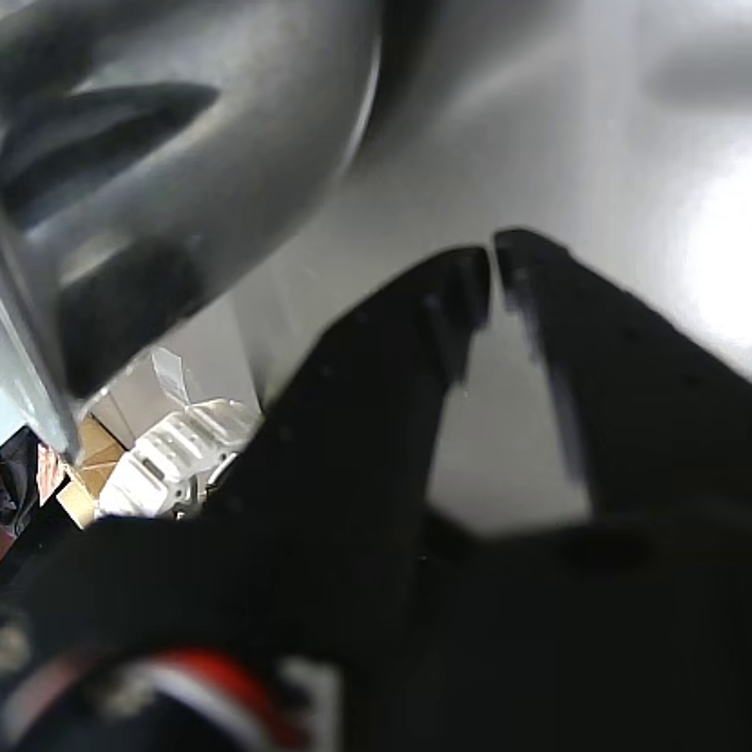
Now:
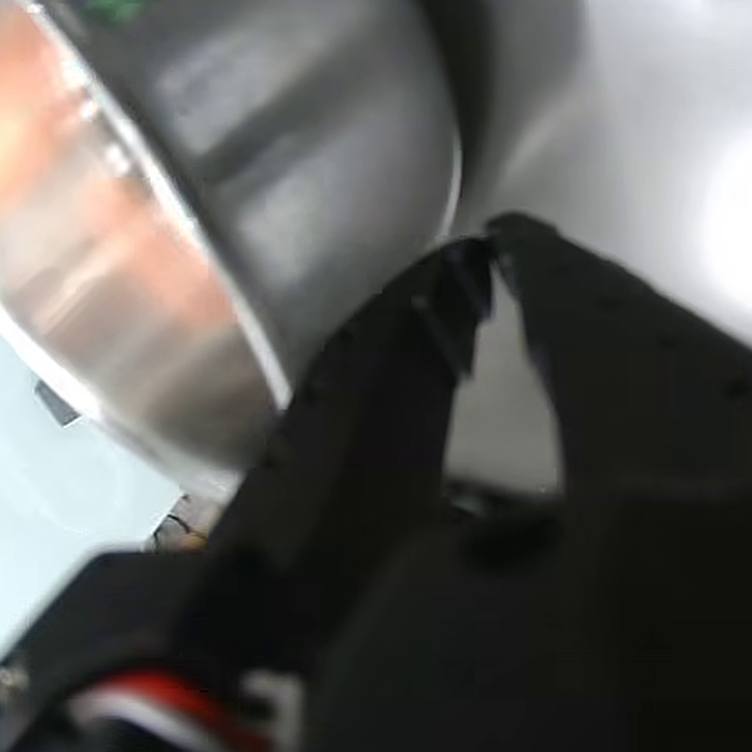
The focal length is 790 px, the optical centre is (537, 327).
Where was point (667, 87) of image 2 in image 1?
[663, 57]
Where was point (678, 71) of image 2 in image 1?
[682, 40]
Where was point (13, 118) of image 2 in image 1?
out of view
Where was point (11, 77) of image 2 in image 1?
out of view
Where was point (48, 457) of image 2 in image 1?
out of view
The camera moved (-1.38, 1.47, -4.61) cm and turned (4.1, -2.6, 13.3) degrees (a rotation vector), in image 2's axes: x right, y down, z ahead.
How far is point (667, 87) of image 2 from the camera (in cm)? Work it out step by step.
Same point in image 1: (663, 57)
Lens distortion: too large to triangulate
Depth by eye ≈ 18.2 cm
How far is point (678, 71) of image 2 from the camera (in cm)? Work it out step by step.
Same point in image 1: (682, 40)
Lens distortion: too large to triangulate
Depth by eye ≈ 17.8 cm
